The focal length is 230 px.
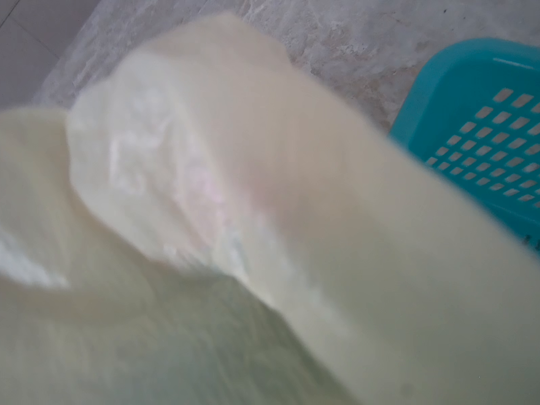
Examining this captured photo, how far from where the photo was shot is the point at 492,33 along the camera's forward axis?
26.6cm

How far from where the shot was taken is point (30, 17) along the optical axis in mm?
345

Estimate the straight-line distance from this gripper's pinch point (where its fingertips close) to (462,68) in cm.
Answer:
18.6

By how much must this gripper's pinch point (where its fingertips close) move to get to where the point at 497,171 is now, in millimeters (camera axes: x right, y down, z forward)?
(192, -77, 112)

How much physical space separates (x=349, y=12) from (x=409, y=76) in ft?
0.348

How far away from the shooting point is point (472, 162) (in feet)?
0.679

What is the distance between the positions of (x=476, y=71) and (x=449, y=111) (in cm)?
2.6

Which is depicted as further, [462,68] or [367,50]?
[367,50]

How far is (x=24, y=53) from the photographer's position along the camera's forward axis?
356 mm

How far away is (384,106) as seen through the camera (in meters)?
0.262

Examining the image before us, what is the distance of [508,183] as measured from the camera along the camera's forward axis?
0.688 ft

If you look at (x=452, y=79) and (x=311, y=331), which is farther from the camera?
(x=452, y=79)

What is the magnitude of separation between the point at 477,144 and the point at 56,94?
0.541 meters

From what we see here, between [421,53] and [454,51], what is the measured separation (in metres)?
0.146

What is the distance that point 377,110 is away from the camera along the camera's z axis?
0.262 meters

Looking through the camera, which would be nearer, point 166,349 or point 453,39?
point 166,349

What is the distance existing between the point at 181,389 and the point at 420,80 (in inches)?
7.78

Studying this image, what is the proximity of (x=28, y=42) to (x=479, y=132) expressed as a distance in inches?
24.70

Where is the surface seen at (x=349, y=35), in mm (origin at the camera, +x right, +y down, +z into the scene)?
(92, -184, 286)

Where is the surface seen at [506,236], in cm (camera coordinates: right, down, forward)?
(20.5, 2.8, 22.0)

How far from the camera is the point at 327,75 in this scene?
279 millimetres

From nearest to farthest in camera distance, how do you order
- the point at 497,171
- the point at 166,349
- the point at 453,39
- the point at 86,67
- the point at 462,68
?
the point at 166,349 → the point at 462,68 → the point at 497,171 → the point at 453,39 → the point at 86,67

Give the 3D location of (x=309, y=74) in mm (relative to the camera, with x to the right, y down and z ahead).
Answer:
(45, -142, 281)

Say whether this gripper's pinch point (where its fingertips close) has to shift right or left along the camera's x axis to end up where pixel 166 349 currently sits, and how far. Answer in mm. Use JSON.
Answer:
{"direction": "left", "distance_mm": 35}

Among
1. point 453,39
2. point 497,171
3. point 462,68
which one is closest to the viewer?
point 462,68

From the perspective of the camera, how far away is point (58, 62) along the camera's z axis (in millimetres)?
353
